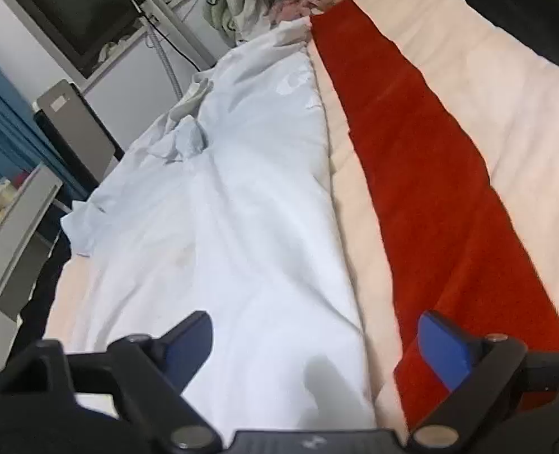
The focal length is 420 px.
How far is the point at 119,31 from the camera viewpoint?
1.709 meters

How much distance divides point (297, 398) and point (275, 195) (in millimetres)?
181

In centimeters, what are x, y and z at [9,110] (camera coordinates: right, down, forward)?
(-133.9, -55.7, 167.2)

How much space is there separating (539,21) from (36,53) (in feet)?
6.711

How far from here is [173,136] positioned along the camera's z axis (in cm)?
59.1

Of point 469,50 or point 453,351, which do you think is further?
point 469,50

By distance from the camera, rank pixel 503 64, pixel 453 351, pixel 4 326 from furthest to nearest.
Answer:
pixel 4 326
pixel 503 64
pixel 453 351

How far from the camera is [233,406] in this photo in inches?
9.54

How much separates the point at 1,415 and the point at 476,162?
0.995 ft

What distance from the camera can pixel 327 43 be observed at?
57.2cm

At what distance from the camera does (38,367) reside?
7.8cm

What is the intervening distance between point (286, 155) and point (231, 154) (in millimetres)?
95

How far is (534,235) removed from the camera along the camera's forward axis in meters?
0.207

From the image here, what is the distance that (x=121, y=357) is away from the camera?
0.085 meters

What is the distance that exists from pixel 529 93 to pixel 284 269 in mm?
244

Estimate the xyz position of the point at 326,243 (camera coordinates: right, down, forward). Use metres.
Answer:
(0.032, 0.011, 0.285)

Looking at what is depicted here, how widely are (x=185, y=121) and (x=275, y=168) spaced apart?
0.272 m

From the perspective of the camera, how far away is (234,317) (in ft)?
0.963

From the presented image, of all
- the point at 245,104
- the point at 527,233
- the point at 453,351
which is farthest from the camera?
the point at 245,104

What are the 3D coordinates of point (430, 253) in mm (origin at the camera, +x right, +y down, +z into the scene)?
(94, 17, 247)

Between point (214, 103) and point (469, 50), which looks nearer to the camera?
point (469, 50)

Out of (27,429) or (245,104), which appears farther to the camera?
(245,104)

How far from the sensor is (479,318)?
0.644 ft
